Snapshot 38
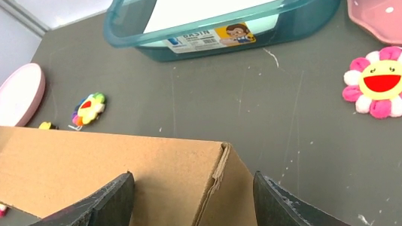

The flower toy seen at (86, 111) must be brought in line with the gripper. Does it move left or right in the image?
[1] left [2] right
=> [2]
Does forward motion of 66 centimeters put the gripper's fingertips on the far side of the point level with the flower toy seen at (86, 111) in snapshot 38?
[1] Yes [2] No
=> [1]
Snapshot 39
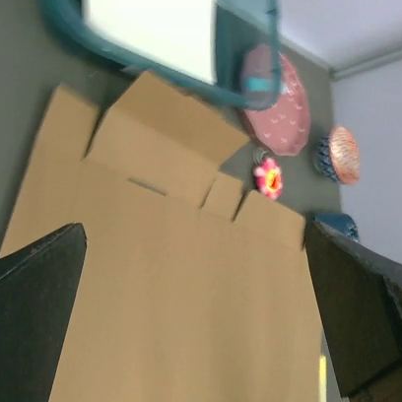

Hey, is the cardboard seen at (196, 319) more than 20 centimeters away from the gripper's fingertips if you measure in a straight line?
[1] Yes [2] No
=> [1]
